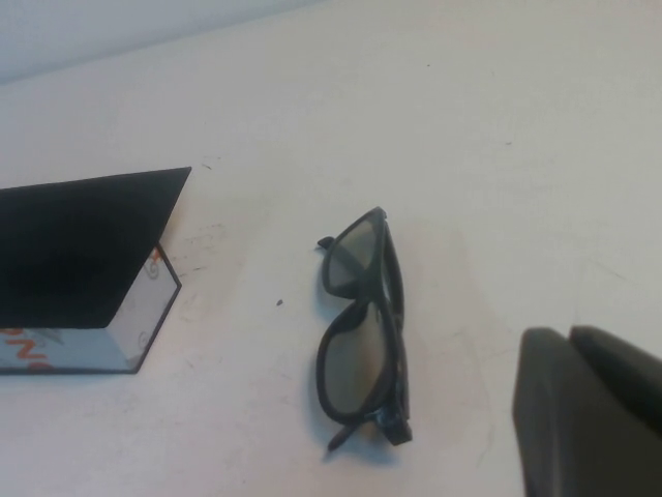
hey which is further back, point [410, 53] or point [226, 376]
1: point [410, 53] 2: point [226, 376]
1: point [410, 53]
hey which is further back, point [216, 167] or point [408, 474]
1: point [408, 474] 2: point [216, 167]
2: point [216, 167]
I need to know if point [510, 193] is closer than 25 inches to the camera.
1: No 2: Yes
2: Yes
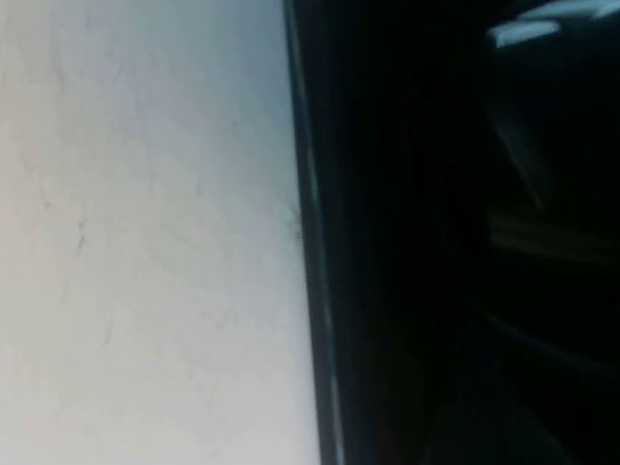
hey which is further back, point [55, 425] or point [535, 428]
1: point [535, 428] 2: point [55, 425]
2: point [55, 425]
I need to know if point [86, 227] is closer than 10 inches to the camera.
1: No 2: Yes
2: Yes
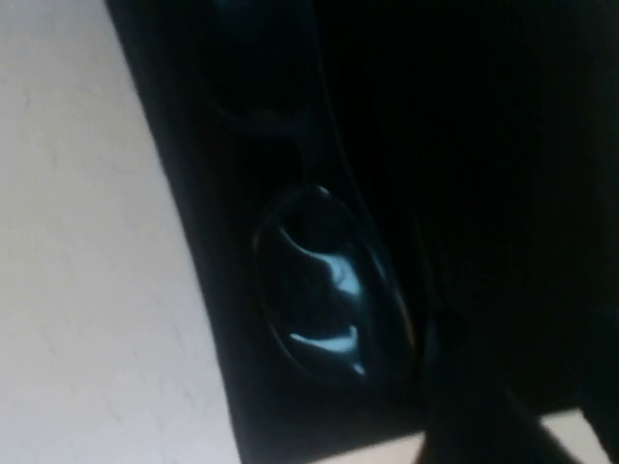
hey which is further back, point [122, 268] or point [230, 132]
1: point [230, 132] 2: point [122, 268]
2: point [122, 268]
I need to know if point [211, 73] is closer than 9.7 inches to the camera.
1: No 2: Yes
2: Yes
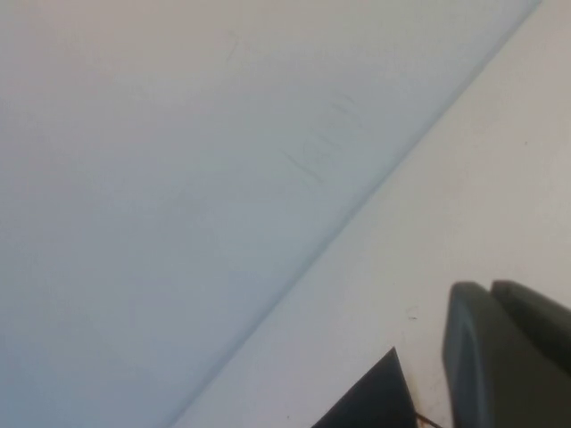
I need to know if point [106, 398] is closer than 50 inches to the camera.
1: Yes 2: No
1: Yes
